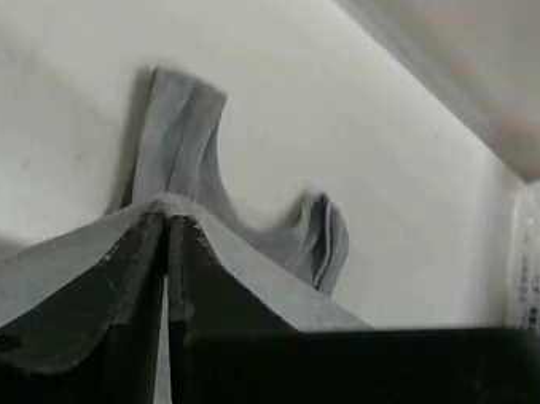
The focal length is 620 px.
What distance is the grey fabric at [176, 159] from the robot's fingertips? -> 23.0 cm.
